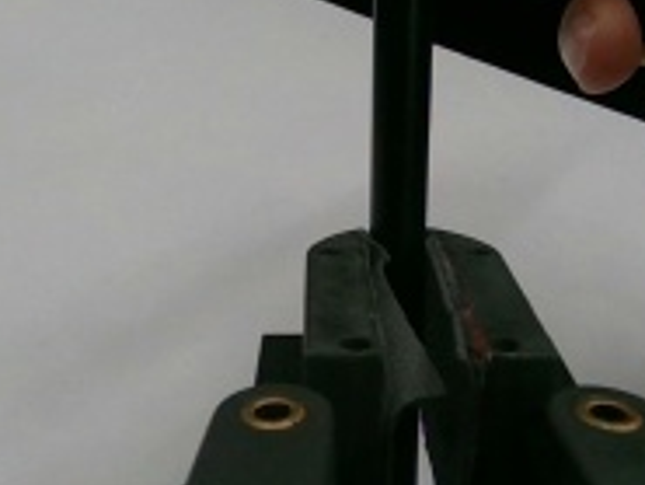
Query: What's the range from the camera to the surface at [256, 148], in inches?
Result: 12.8
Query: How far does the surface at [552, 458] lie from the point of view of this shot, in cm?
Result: 6.9
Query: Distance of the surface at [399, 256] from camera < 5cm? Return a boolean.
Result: false
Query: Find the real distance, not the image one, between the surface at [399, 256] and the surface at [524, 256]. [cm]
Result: 21.9
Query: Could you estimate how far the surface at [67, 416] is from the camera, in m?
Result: 0.188
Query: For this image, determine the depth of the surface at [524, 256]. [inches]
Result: 11.7
